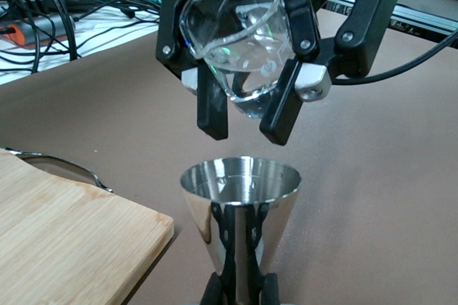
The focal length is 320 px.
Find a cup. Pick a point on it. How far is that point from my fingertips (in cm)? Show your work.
Where the fingertips would meet: at (243, 291), depth ≈ 16.4 cm
Cup: at (234, 25), depth ≈ 17.0 cm
Forward = object depth - fingertip depth = 17.0 - 16.4 = 0.6 cm
Right of the fingertips ≈ -0.5 cm
Down from the fingertips ≈ -14.1 cm
Total distance = √(forward² + right² + down²) = √(0.6² + (-0.5)² + (-14.1)²) = 14.1 cm
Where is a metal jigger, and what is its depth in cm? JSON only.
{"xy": [240, 231], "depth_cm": 11.2}
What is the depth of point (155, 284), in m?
0.22
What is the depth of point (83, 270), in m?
0.20
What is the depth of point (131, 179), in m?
0.29
